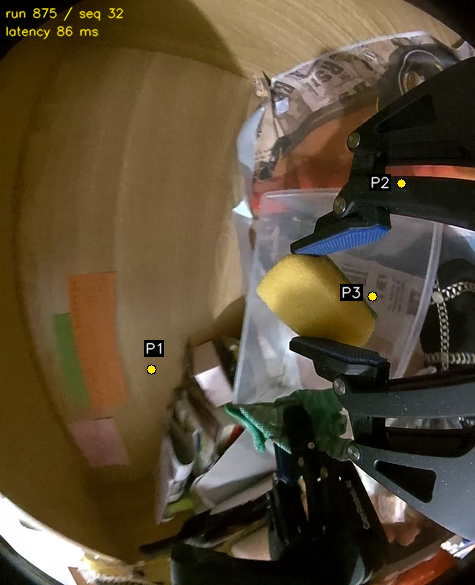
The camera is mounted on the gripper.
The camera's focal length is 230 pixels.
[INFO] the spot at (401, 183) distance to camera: 4.4 cm.
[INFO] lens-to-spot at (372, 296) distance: 19.4 cm.
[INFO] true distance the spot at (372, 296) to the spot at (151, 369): 31.1 cm.
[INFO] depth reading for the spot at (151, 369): 31.3 cm.
